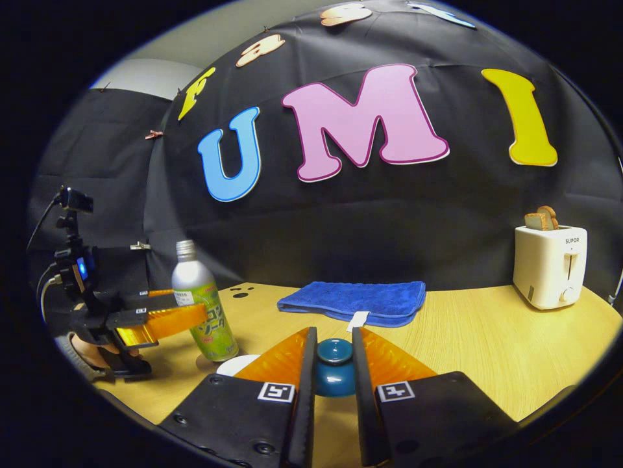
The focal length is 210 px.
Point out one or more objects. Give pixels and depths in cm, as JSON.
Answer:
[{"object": "dark blue teacup lid", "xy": [333, 367], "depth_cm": 9.7}, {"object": "bottle", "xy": [217, 338], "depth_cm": 22.5}]

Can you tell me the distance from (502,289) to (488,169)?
1.053 ft

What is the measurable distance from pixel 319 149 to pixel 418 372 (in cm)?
50.5

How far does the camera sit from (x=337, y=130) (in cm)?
43.1

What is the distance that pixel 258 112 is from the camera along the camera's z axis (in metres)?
0.519

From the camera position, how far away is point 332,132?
1.433ft

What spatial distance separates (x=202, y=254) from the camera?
2.819ft

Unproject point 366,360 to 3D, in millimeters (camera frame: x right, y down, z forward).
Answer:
(27, 75, 88)

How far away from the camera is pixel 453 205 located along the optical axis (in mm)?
360

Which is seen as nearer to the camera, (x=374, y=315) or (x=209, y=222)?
(x=374, y=315)

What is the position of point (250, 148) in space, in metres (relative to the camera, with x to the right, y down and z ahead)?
(-0.192, -0.292, 0.565)

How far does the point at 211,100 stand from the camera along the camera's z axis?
1.997 ft

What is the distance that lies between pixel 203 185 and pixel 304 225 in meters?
0.479

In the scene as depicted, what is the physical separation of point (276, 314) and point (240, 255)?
1.100 feet

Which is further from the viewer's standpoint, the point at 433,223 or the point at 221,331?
the point at 433,223

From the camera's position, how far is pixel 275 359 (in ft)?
0.310

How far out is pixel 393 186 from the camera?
16.35 inches

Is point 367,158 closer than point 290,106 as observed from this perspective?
Yes
